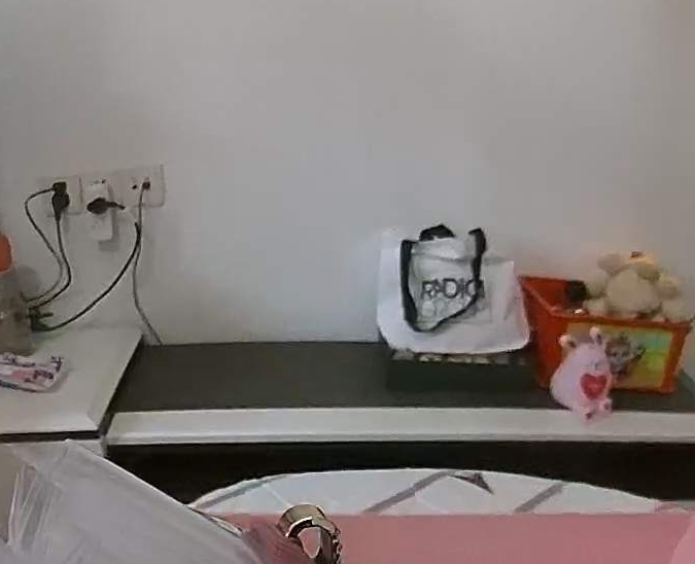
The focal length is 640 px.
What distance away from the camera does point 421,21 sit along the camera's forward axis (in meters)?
1.356

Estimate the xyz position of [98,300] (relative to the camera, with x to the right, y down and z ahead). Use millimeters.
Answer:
(-601, 19, 1524)

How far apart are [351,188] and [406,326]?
338mm

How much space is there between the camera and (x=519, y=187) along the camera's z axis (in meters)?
1.489

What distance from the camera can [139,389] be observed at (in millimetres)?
1334

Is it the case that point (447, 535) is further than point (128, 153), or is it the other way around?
point (128, 153)

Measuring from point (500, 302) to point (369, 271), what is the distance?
12.79 inches

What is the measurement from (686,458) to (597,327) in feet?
1.161

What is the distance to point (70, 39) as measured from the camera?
132.8cm

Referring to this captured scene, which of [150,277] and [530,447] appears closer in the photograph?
[530,447]

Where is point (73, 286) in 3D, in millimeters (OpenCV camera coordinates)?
(-661, -19, 1511)

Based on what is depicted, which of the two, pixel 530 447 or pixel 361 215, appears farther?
pixel 361 215

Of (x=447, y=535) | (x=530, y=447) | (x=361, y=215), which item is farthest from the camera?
(x=361, y=215)

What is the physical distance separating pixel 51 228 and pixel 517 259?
43.41 inches

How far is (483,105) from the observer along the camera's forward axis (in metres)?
1.423

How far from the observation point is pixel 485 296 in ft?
4.535

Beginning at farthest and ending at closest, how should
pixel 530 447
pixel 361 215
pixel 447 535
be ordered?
1. pixel 361 215
2. pixel 530 447
3. pixel 447 535

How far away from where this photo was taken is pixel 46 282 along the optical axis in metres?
1.503

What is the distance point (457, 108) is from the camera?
1.425 meters

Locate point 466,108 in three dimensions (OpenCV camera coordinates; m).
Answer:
(0.261, -0.402, 1.426)

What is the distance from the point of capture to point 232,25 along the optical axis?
53.01 inches

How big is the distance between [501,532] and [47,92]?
139.3cm

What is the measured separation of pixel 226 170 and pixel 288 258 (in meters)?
0.254
